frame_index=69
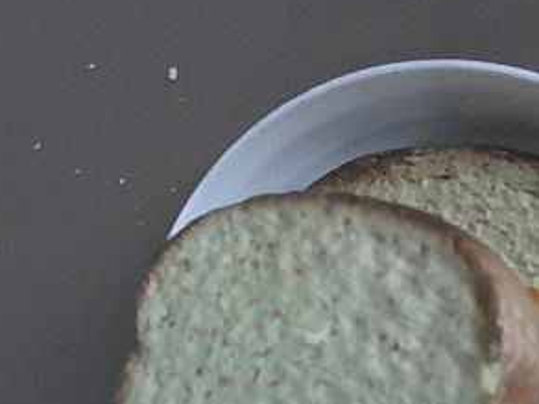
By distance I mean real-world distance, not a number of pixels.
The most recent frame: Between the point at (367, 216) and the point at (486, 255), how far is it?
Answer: 2.1 cm.
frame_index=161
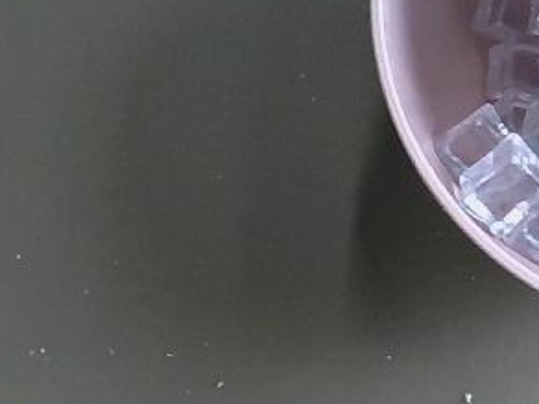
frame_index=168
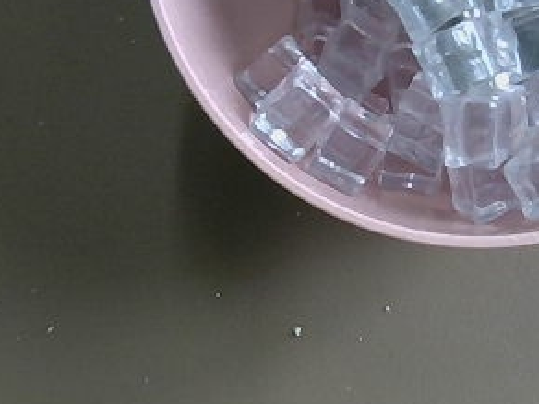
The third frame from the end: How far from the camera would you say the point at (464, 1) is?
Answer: 23.2 cm.
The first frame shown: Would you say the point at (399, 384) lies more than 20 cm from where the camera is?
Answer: No.
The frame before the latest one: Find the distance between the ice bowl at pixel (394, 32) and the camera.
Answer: 25.6 cm.
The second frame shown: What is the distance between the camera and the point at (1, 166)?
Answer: 36.8 cm.
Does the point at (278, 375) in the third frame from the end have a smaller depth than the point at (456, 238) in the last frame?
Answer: Yes.
